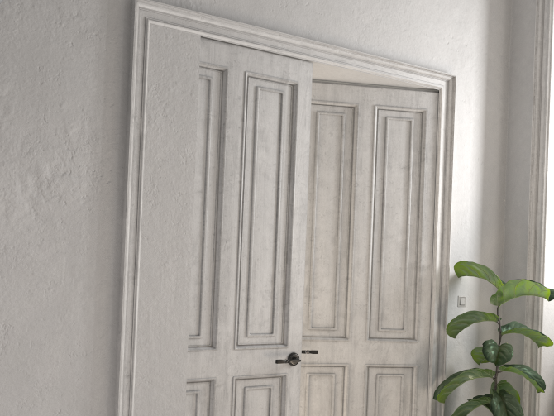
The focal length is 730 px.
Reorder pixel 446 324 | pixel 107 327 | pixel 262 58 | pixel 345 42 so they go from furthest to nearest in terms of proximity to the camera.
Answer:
pixel 446 324 → pixel 345 42 → pixel 262 58 → pixel 107 327

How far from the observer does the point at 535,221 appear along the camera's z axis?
5.24 m

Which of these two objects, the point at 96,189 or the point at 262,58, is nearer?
the point at 96,189

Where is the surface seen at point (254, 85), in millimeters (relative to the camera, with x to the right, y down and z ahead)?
(-134, -719, 4380)

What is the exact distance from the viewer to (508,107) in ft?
18.2

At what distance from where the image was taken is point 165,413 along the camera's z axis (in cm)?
394

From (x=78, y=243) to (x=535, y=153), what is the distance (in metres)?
3.30

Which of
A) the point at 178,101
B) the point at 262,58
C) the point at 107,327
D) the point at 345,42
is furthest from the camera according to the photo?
the point at 345,42

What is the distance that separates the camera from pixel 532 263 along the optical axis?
205 inches

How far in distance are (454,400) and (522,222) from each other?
1.39 m

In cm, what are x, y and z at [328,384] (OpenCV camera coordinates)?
(35, 120, 492)

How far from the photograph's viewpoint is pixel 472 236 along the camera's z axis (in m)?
5.29

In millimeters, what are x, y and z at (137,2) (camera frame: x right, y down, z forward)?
(-731, -1073, 3928)

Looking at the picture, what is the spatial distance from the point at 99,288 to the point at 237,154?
3.67ft

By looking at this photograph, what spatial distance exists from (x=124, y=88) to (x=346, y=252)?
6.33ft

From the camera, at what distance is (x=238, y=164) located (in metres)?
4.28

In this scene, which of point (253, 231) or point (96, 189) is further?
point (253, 231)

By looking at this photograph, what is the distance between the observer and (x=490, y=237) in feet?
17.7

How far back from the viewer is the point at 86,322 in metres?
3.73

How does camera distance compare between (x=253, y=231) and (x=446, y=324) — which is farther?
(x=446, y=324)

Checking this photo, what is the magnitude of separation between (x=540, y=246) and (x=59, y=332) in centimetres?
335

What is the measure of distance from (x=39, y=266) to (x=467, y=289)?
3038mm

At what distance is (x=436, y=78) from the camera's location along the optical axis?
513 centimetres
